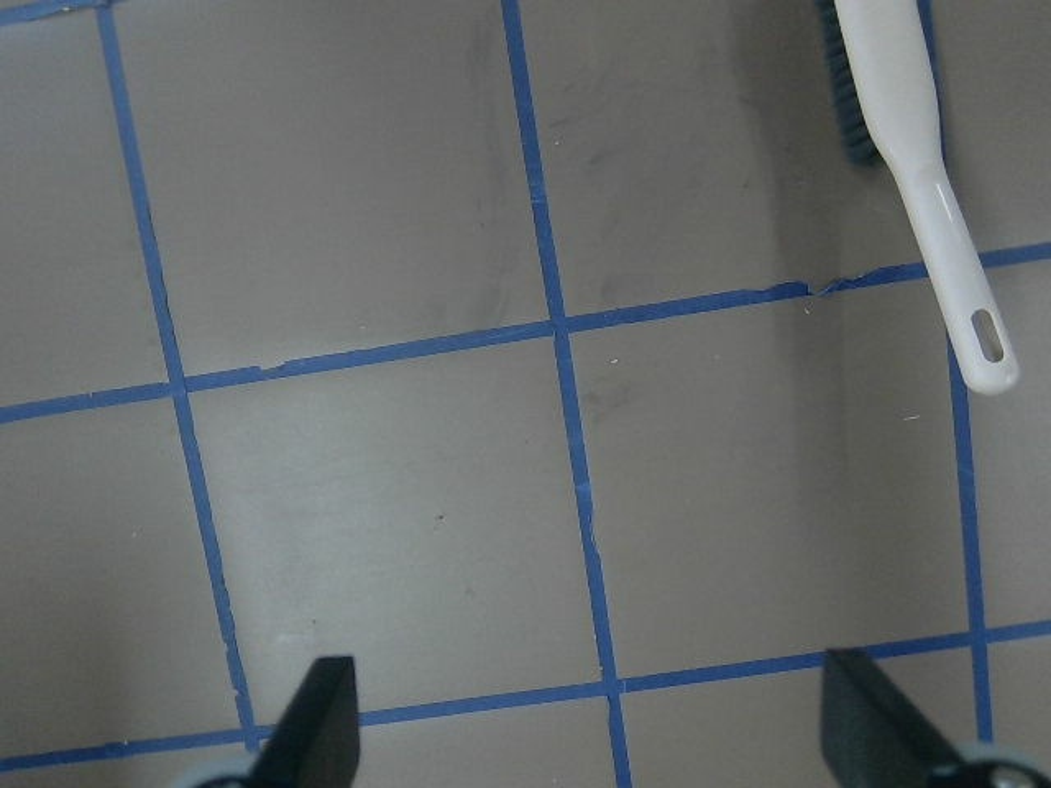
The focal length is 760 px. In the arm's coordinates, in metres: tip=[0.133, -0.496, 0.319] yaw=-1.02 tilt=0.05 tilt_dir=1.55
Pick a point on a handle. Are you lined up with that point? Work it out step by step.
Handle: at (979, 337)
Where the gripper would land: (571, 451)
Gap right in the picture ≈ 0.206 m
Gap up in the picture ≈ 0.070 m
Picture right, in the arm's axes = (cos(yaw), sin(yaw)) = (cos(-1.02), sin(-1.02)) = (0.523, -0.852)
Picture up, in the arm's axes = (-sin(yaw), cos(yaw)) = (0.852, 0.523)
Move = gap right × picture right + gap up × picture up = 0.206 × (0.523, -0.852) + 0.070 × (0.852, 0.523) = (0.167, -0.139) m
Target = tip + move = (0.133, -0.496) + (0.167, -0.139) = (0.300, -0.635) m
Distance to move = √(0.167² + (-0.139)²) = 0.217 m
Lined up (within 0.02 m)? 0.217 ≥ 0.02, so no
